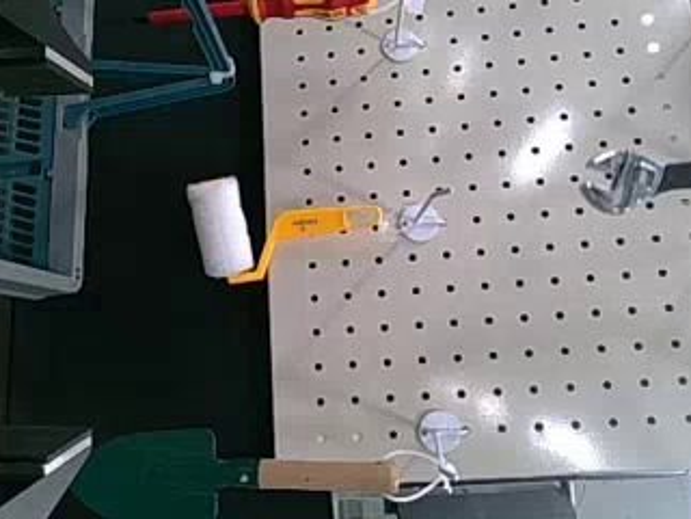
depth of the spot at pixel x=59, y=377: 16.1 inches
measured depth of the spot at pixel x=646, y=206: 16.2 inches
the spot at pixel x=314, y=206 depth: 16.5 inches
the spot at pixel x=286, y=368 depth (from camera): 15.6 inches
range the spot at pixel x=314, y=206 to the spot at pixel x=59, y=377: 11.0 inches
